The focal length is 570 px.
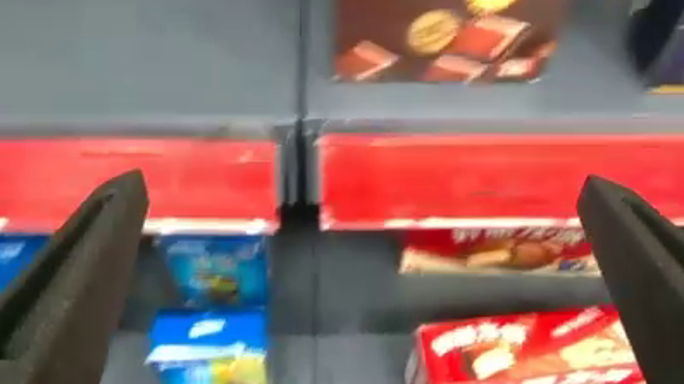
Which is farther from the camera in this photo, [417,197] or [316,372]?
[316,372]

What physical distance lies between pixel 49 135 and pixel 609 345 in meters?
0.467

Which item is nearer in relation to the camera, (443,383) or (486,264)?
(443,383)

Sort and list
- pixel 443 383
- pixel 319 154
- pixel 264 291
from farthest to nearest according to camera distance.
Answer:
pixel 264 291 > pixel 443 383 > pixel 319 154

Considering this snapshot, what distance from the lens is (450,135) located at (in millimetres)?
236

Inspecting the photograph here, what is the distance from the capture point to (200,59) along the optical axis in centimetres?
25.7

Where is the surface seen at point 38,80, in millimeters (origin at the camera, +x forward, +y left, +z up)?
(247, 135, 50)

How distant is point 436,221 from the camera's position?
24.6 centimetres

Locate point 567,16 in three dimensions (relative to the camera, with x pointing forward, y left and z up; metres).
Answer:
(0.281, -0.110, 0.086)

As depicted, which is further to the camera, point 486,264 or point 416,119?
point 486,264

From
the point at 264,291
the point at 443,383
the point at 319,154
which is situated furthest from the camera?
the point at 264,291

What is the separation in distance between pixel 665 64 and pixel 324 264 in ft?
1.495

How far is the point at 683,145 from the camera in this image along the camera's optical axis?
23.6 cm

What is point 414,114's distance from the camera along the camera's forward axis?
23.7cm

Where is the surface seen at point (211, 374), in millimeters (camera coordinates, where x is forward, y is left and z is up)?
(480, 114, -158)

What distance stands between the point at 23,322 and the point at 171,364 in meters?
0.411

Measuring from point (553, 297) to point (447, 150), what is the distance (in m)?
0.452

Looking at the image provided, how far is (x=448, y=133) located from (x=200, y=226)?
0.114 metres

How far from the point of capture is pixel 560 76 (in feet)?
0.833

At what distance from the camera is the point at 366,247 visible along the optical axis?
659 millimetres

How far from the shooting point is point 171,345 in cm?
45.9

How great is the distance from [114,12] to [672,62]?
10.08 inches

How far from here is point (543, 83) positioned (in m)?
0.251
